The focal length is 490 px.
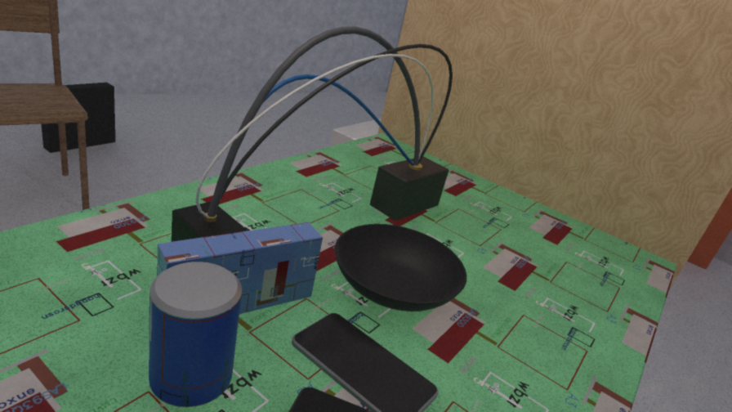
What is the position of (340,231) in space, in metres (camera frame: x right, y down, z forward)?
(-0.040, 0.040, 0.760)

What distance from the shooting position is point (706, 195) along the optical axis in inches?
33.47

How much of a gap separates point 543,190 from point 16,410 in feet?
3.00

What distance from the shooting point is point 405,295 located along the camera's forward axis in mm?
644

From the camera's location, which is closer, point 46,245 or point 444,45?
point 46,245

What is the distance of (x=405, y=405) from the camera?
0.48m

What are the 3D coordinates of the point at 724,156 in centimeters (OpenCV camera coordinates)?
(59.5, -8.2, 82.1)

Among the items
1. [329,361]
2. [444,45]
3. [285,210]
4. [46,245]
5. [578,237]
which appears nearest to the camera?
[329,361]

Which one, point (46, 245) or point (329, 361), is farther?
point (46, 245)

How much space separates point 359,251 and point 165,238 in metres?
0.26

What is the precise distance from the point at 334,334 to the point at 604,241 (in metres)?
0.62

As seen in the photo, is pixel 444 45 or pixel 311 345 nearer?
pixel 311 345

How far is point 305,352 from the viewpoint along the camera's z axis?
1.695ft

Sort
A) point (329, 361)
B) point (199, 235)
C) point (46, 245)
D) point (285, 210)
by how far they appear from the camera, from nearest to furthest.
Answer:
point (329, 361), point (199, 235), point (46, 245), point (285, 210)

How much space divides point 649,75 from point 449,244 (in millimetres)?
459

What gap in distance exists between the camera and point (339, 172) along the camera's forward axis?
953 mm

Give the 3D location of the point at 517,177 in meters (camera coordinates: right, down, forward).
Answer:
(0.319, -0.059, 1.041)

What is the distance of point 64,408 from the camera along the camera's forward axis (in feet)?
1.36

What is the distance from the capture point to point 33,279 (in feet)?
1.76

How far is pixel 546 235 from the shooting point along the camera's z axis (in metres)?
0.90

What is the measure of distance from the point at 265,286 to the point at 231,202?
0.25 meters

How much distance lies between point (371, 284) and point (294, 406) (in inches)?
8.81

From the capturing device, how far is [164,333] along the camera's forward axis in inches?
15.68
